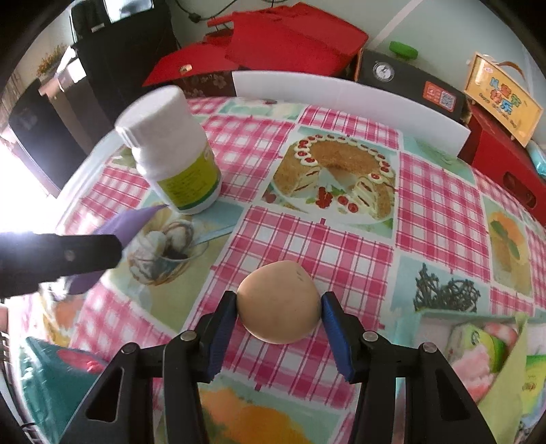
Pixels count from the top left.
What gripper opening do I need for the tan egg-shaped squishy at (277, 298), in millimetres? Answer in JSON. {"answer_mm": 46}
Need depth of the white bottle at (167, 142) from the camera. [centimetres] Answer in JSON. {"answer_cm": 10.9}
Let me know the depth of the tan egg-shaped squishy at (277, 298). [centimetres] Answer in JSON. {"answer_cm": 11.1}
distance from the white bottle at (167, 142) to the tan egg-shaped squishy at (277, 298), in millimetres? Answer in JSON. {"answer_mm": 116}
